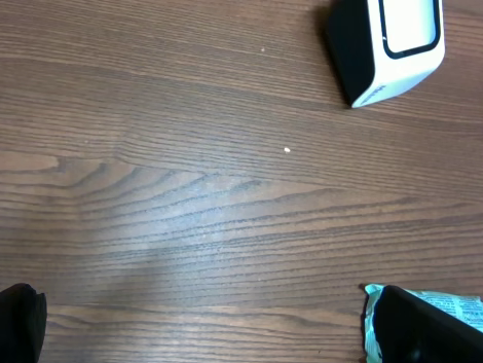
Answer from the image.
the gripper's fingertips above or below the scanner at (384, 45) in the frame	below
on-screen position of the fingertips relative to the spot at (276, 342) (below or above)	above
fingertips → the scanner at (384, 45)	0.317 m
